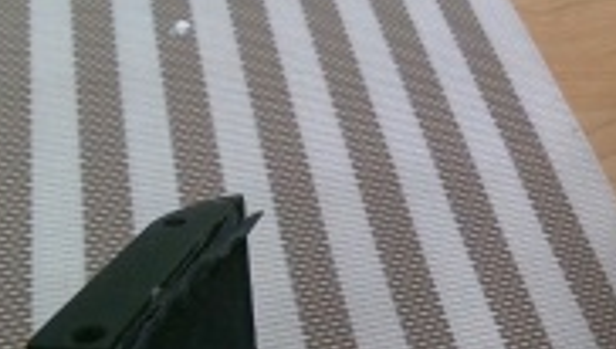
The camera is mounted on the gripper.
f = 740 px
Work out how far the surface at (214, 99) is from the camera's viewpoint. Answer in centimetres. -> About 22 centimetres.
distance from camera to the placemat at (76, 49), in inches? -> About 9 inches.
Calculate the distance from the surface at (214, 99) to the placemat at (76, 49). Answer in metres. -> About 0.04 metres.
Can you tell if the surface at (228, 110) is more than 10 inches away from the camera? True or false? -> False.
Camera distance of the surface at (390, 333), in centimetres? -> About 17 centimetres.
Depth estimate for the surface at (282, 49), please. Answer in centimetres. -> About 23 centimetres.
